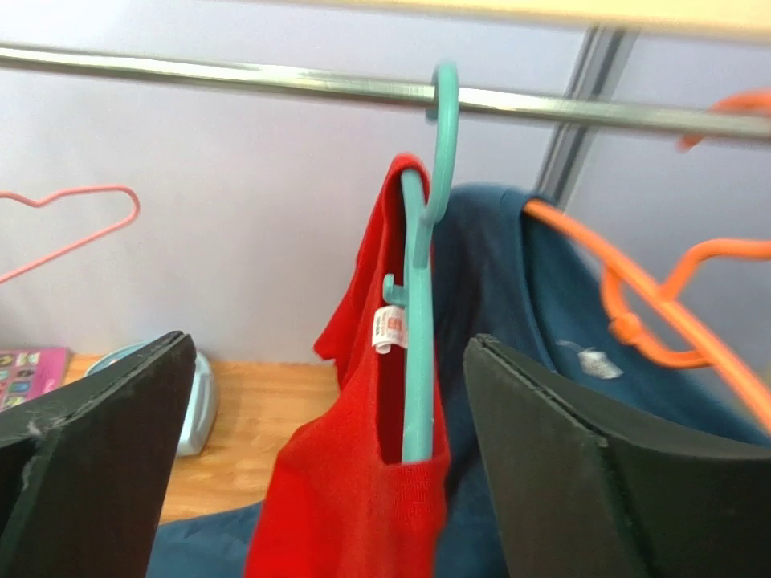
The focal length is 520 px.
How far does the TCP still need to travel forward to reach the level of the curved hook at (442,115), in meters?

0.06

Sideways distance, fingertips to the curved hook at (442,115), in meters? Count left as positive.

-0.04

